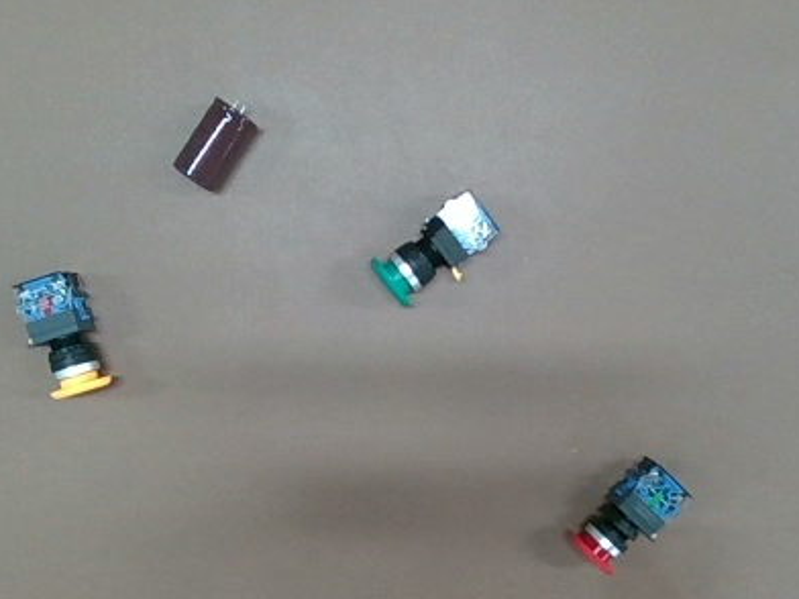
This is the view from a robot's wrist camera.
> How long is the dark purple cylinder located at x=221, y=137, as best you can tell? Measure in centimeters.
5.2 cm
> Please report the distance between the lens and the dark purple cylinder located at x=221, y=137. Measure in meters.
0.483 m
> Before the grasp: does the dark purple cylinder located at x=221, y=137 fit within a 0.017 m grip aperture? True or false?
false
